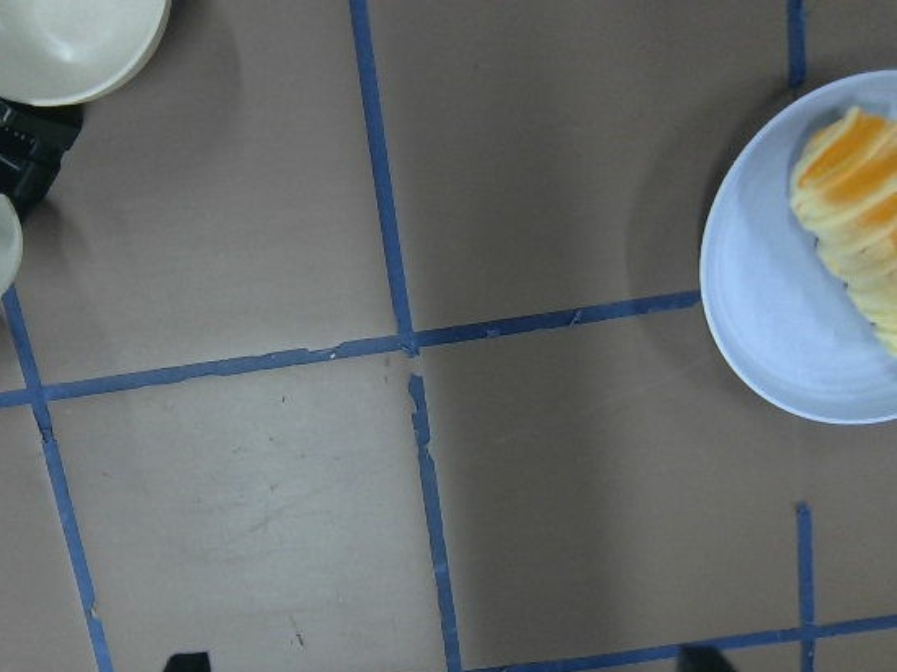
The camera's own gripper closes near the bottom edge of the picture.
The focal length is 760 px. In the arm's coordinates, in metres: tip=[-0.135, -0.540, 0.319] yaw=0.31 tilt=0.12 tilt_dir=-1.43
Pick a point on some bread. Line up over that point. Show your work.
Bread: pixel (843, 175)
Going straight down, the gripper lands at: (408, 371)
Offset right in the picture ≈ 0.232 m
Offset up in the picture ≈ 0.114 m
Picture right, in the arm's axes = (cos(yaw), sin(yaw)) = (cos(0.31), sin(0.31)) = (0.952, 0.305)
Picture up, in the arm's axes = (-sin(yaw), cos(yaw)) = (-0.305, 0.952)
Move = offset right · picture right + offset up · picture up = 0.232 · (0.952, 0.305) + 0.114 · (-0.305, 0.952) = (0.186, 0.179) m
Target = tip + move = (-0.135, -0.540) + (0.186, 0.179) = (0.051, -0.361) m
Length of the move = √(0.186² + 0.179²) = 0.258 m
Already lined up (within 0.02 m)? 0.258 ≥ 0.02, so no
